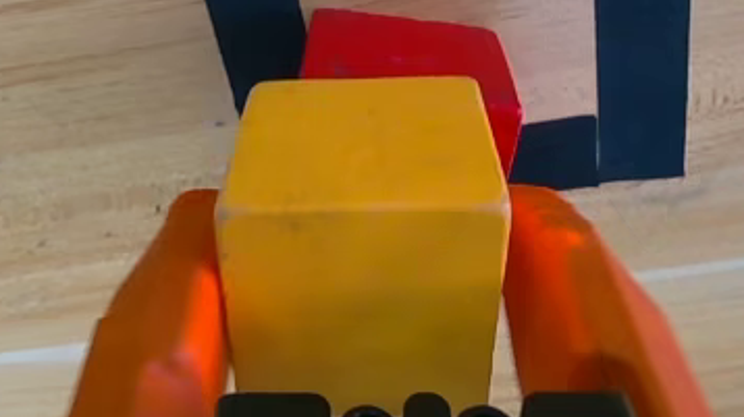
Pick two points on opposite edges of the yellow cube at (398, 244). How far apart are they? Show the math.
Actual span ≈ 4.0 cm
Edge pixels: (219, 244), (506, 244)
Span in the image = 506 - 219 = 287 px
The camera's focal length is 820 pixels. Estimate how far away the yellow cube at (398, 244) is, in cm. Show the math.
Depth = focal length × actual span / span in the image = 820 × 4.0 / 287 = 11.4 cm
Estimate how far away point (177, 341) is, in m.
0.10
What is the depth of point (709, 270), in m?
0.21
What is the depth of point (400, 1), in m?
0.17
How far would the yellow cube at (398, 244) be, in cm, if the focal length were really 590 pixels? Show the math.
Depth = focal length × actual span / span in the image = 590 × 4.0 / 287 = 8.2 cm
